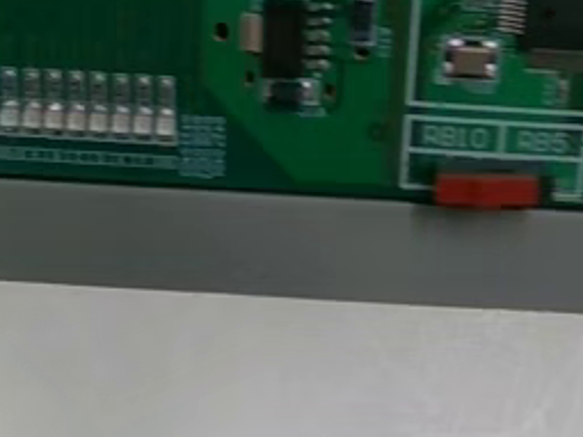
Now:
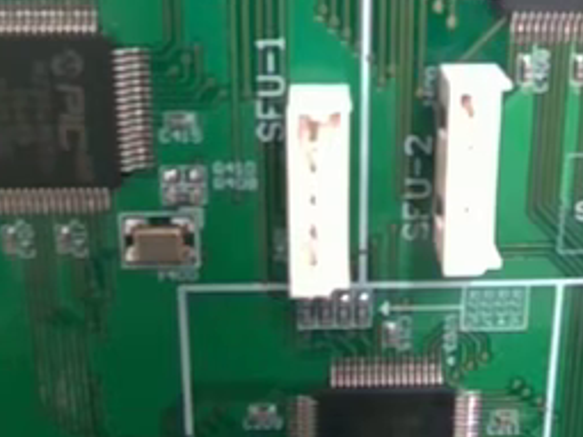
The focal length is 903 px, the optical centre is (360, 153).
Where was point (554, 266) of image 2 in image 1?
out of view
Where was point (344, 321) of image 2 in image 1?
out of view
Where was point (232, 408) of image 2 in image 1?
out of view
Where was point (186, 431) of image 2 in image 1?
out of view
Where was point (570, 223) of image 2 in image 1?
out of view
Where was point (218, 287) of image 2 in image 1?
out of view
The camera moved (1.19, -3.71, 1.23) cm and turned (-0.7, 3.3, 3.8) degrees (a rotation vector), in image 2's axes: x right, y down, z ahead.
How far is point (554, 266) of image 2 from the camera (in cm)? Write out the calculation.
In image 1: out of view, so can't triangulate
Depth by eye ≈ 6.2 cm
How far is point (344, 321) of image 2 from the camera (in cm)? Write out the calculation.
In image 1: out of view, so can't triangulate
Depth by eye ≈ 6.3 cm
